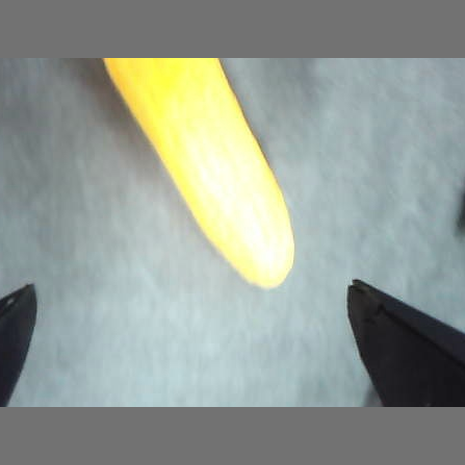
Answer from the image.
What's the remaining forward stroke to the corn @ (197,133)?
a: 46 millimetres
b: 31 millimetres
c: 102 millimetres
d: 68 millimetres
d
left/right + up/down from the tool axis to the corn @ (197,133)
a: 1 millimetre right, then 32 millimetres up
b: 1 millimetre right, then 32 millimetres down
a
